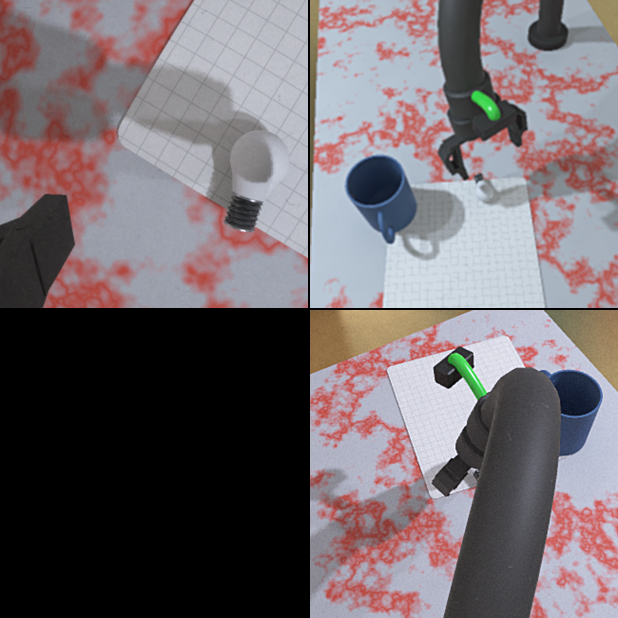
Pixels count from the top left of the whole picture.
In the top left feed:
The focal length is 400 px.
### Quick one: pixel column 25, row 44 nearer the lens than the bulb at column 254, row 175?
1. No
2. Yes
1. No

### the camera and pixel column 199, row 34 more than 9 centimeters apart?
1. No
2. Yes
2. Yes

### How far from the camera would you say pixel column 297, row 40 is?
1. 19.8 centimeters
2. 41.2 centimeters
1. 19.8 centimeters

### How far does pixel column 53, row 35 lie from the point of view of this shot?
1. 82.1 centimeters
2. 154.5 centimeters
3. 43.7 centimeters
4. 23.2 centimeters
4. 23.2 centimeters

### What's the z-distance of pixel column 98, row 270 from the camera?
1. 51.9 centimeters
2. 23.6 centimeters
2. 23.6 centimeters

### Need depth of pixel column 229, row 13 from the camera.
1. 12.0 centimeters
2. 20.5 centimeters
2. 20.5 centimeters

